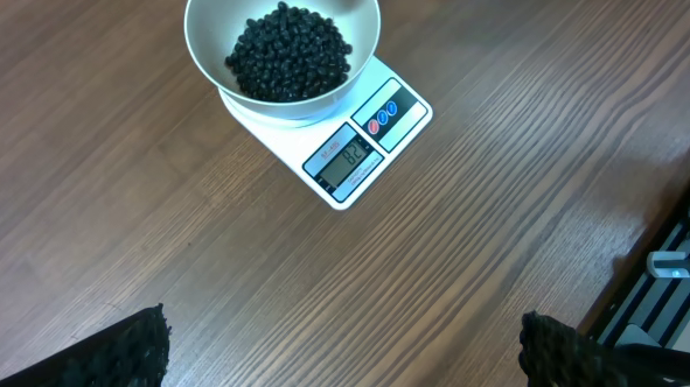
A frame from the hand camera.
[request] Can you measure the surface at 562,272 to the surface at 316,150?
[A] 279 mm
[B] 155 mm
[C] 86 mm
[reply] [A]
[request] Find the depth of the surface at 562,272.
[A] 1089 mm
[B] 644 mm
[C] 381 mm
[D] 1842 mm
[reply] [C]
[request] What's the range from the camera to the surface at 11,159?
[A] 226 mm
[B] 392 mm
[reply] [B]
